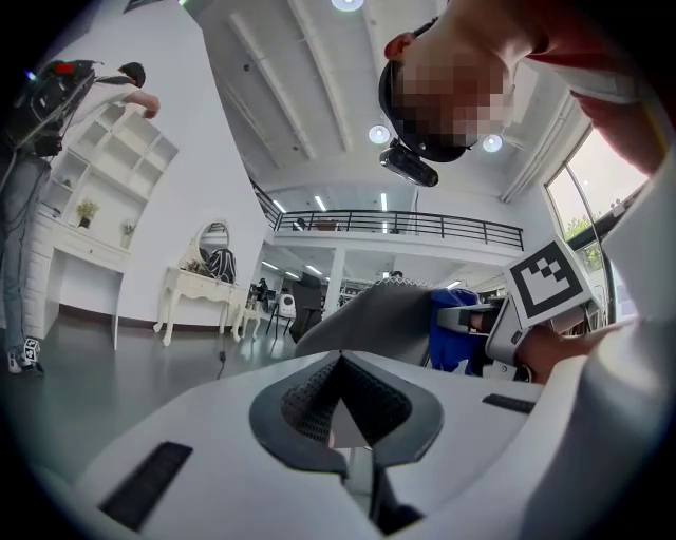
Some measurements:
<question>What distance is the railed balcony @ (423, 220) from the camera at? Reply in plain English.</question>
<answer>The depth of the railed balcony @ (423, 220) is 4.11 metres.</answer>
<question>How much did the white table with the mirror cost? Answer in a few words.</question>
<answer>Can't tell from the photo.</answer>
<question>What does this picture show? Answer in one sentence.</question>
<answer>A fisheye view from a gripper in a bright, high-ceilinged room, with one person leaning in close, another standing by white shelves at the left, and white furniture along the wall.</answer>
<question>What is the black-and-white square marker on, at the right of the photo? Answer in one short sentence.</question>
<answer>It is on a white block-shaped part near the person's arm.</answer>
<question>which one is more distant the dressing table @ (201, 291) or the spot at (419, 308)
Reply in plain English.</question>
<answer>Of the pair the dressing table @ (201, 291) and the spot at (419, 308), the one farther out is the dressing table @ (201, 291).</answer>
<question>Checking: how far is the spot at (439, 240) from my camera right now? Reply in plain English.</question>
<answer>The z-distance from the camera to the spot at (439, 240) is 3.60 metres.</answer>
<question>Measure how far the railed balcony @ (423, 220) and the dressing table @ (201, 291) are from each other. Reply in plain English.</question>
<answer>The railed balcony @ (423, 220) and the dressing table @ (201, 291) sit about 5.02 metres from each other.</answer>
